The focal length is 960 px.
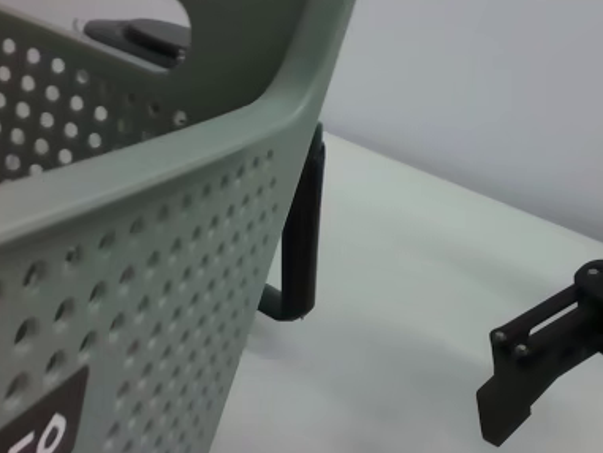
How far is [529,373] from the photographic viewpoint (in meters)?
0.30

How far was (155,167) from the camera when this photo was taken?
0.16 metres

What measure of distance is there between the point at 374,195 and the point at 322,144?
28.0 cm

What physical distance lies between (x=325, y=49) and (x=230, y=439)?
0.19 meters

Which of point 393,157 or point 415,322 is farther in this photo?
point 393,157

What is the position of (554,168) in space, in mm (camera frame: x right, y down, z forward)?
(204, -47, 771)

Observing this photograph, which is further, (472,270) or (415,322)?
(472,270)

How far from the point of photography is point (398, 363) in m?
0.46

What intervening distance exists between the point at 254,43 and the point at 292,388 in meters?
0.16

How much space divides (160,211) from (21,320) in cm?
4.0

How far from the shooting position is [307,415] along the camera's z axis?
39.6 cm

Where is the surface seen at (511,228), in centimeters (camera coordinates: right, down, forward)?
(15.5, 0.2, 70.5)

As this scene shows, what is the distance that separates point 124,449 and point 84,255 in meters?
0.07

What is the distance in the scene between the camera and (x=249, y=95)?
31.7 centimetres

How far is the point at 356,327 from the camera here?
0.48m

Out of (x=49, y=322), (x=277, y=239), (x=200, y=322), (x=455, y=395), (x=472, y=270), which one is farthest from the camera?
(x=472, y=270)

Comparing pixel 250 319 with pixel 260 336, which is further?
pixel 260 336

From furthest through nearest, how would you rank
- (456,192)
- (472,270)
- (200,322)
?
(456,192)
(472,270)
(200,322)

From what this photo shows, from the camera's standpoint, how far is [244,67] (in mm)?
315

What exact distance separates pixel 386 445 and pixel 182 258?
8.45 inches

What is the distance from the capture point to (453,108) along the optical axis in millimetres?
787

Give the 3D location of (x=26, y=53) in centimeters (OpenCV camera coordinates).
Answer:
(-9.7, -6.1, 34.5)

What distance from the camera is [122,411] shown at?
20.3 cm
